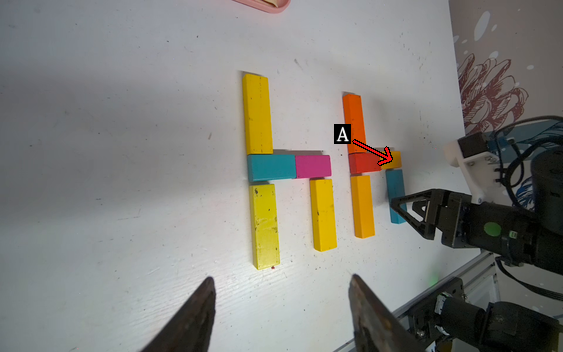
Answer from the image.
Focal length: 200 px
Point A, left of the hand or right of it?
right
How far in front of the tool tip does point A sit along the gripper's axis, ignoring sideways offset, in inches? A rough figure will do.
10
